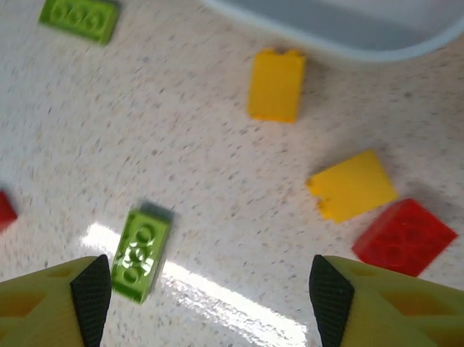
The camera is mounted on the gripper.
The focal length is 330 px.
Q1. What distance lies between the small green lego at 88,16 and the tips of the gripper, in cm?
A1. 23.7 cm

Q2. Move the jaws to point at the white tray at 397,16: how far each way, in cm?
A2. right: 12.4 cm / up: 5.9 cm

Q3. What is the Euclidean distance from the gripper fingertips to the red lego at 403,241, in cm?
A3. 15.1 cm

